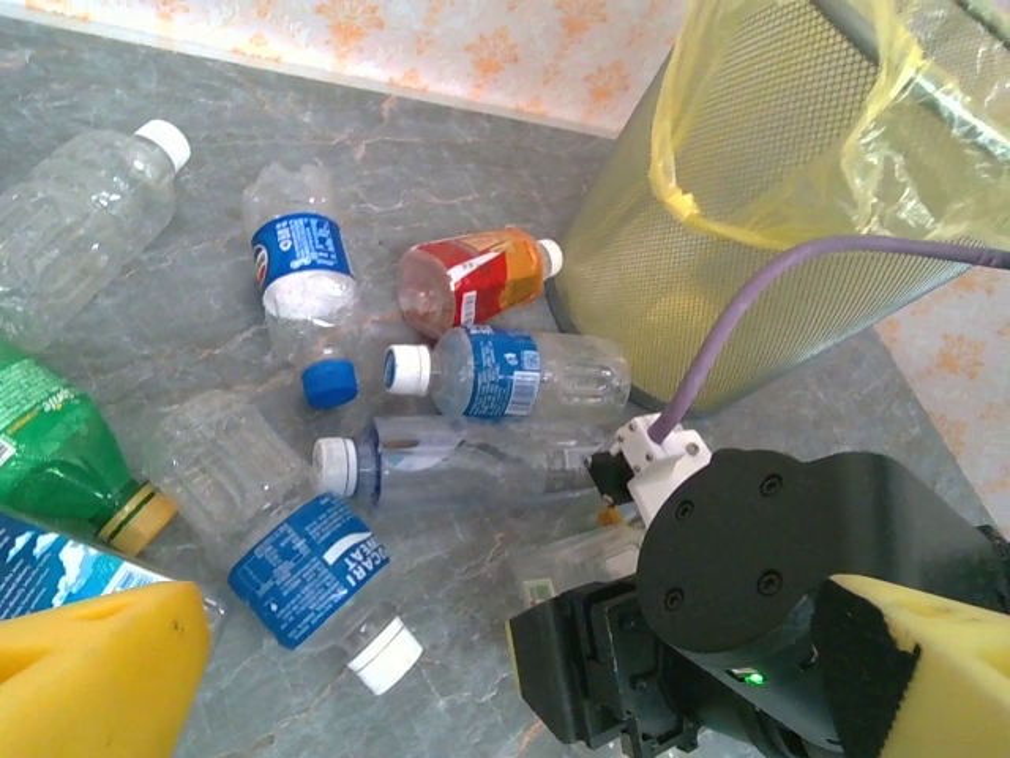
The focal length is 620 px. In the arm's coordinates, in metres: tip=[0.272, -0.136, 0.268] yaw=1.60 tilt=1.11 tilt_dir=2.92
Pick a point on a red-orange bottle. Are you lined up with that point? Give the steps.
Red-orange bottle: pixel (458, 280)
Going straight down, the gripper lands at: (263, 739)
Offset right in the image ≈ 0.059 m
Offset up in the image ≈ 0.253 m
Image right, in the arm's axes = (cos(yaw), sin(yaw)) = (cos(1.60), sin(1.60)) = (-0.029, 1.000)
Image up, in the arm's axes = (-sin(yaw), cos(yaw)) = (-1.000, -0.029)
Move = offset right × image right + offset up × image up = 0.059 × (-0.029, 1.000) + 0.253 × (-1.000, -0.029) = (-0.255, 0.052) m
Target = tip + move = (0.272, -0.136) + (-0.255, 0.052) = (0.017, -0.084) m
Length of the move = √((-0.255)² + 0.052²) = 0.260 m
Lined up (within 0.02 m)? 0.260 ≥ 0.02, so no
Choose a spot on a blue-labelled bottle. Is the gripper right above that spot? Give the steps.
Blue-labelled bottle: pixel (485, 371)
Going straight down, the gripper lands at: (263, 739)
Offset right in the image ≈ 0.081 m
Offset up in the image ≈ 0.191 m
Image right, in the arm's axes = (cos(yaw), sin(yaw)) = (cos(1.60), sin(1.60)) = (-0.029, 1.000)
Image up, in the arm's axes = (-sin(yaw), cos(yaw)) = (-1.000, -0.029)
Move = offset right × image right + offset up × image up = 0.081 × (-0.029, 1.000) + 0.191 × (-1.000, -0.029) = (-0.193, 0.075) m
Target = tip + move = (0.272, -0.136) + (-0.193, 0.075) = (0.079, -0.061) m
Length of the move = √((-0.193)² + 0.075²) = 0.207 m
Lined up (within 0.02 m)? 0.207 ≥ 0.02, so no
